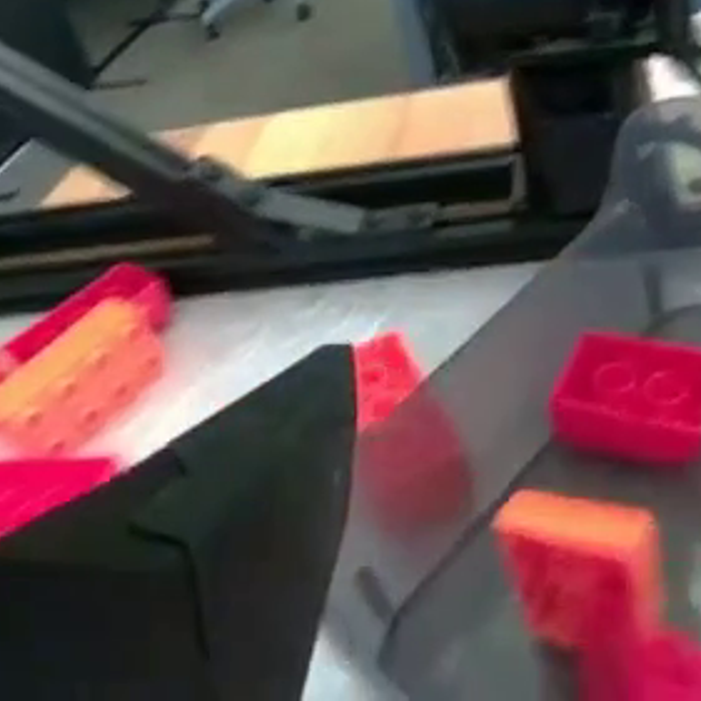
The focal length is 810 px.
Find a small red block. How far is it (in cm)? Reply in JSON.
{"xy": [637, 385], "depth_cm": 24.5}
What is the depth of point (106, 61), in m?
3.224
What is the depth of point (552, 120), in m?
0.310
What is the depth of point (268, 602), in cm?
7.4
